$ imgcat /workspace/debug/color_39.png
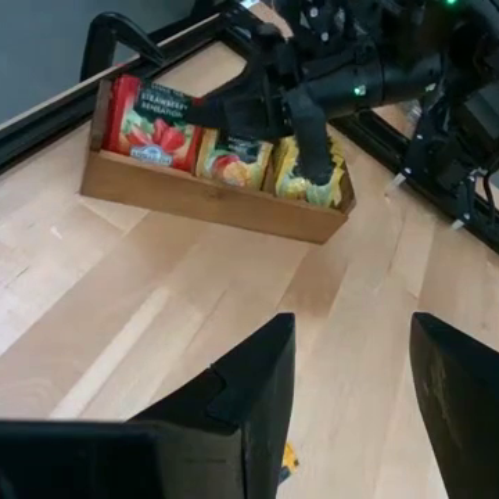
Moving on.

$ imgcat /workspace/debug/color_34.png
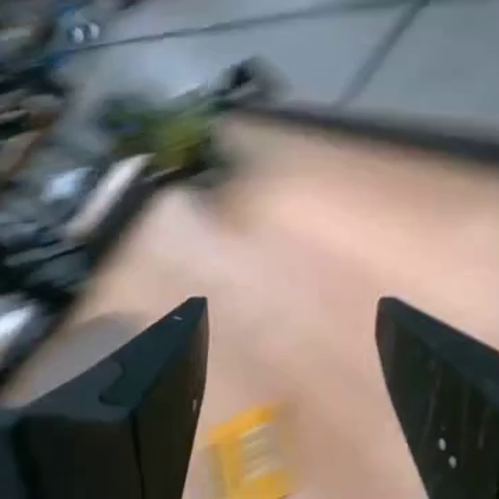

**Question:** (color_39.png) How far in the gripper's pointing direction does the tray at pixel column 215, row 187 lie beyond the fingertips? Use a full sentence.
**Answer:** The fingertips would draw level with the tray at pixel column 215, row 187 after a forward move of 28.9 cm.

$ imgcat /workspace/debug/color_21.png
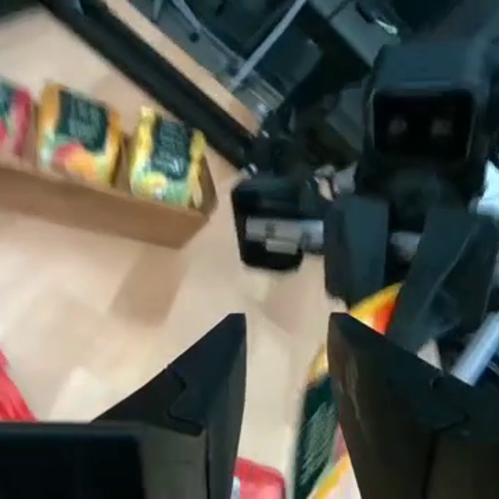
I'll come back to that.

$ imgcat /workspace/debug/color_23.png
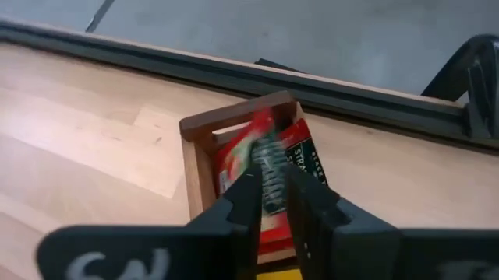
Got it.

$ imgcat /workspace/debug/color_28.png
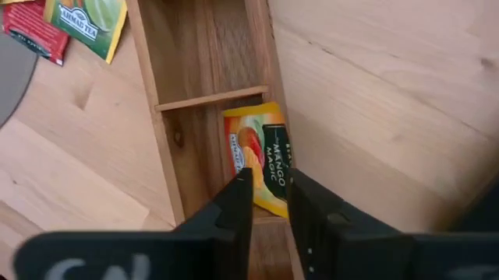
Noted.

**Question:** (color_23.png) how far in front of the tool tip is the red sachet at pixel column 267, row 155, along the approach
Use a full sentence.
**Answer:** Projected onto the approach axis, the distance from the fingertips to the red sachet at pixel column 267, row 155 comes to 3.7 cm.

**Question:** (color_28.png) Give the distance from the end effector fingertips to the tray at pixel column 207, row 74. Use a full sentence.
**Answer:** From the end effector fingertips to the tray at pixel column 207, row 74 it is 11.4 cm.

